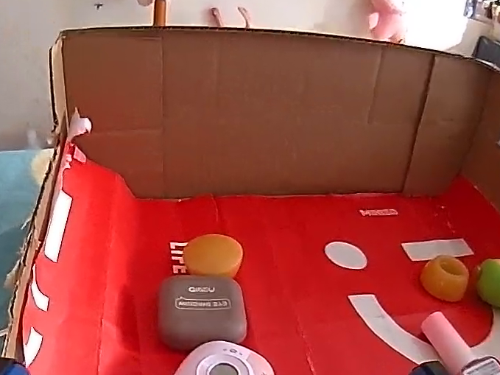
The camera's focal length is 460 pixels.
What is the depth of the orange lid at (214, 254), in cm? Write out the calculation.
Physical span ≈ 3.7 cm
Opposite edges: (183, 252), (242, 257)
Apparent span = √((242 − 183)² + (257 − 252)²) = 59 px
Depth = focal length × physical span / apparent span = 460 × 3.7 / 59 = 28.8 cm
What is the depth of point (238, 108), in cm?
32.8
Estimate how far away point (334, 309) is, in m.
0.28
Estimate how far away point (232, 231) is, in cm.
33.3
